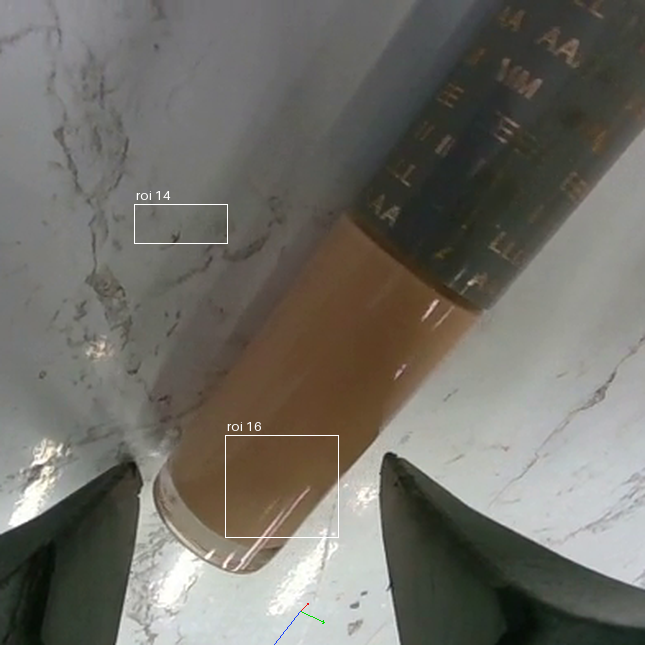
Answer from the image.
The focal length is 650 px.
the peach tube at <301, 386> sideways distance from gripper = right 0.9 centimeters
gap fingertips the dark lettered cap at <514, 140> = 8.7 centimeters
